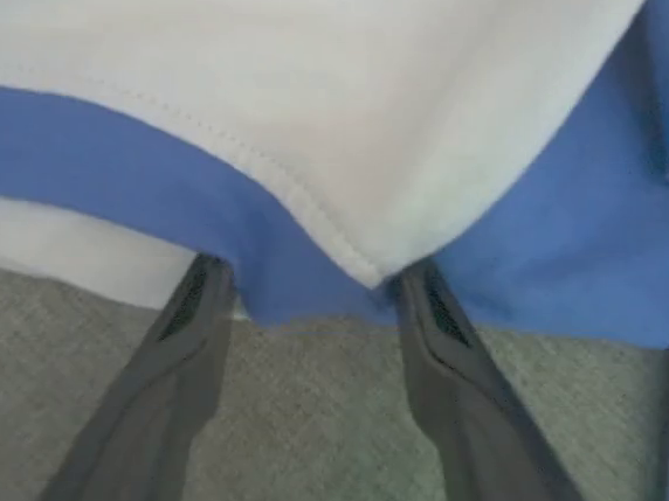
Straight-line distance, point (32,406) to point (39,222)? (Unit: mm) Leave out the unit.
32
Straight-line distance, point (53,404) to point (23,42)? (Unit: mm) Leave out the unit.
66
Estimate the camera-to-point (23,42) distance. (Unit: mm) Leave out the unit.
101
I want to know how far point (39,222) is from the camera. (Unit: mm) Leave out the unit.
99
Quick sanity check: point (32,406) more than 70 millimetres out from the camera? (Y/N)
Y
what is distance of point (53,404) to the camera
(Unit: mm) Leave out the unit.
96
